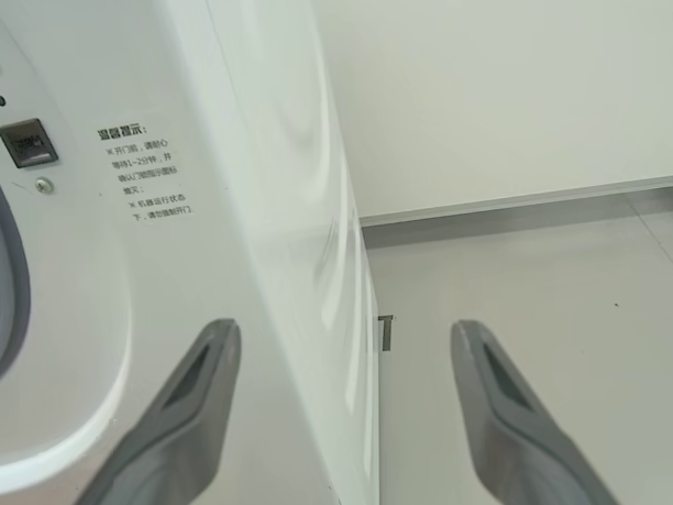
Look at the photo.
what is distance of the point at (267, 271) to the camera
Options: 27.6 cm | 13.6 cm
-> 27.6 cm
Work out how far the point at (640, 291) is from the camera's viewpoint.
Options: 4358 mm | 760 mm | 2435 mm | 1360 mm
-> 760 mm
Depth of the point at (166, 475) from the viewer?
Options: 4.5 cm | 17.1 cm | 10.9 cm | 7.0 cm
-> 7.0 cm
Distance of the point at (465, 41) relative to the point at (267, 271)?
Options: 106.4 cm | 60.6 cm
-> 60.6 cm
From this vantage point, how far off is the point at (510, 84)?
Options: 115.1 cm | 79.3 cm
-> 79.3 cm
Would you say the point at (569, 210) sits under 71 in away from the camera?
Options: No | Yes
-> Yes
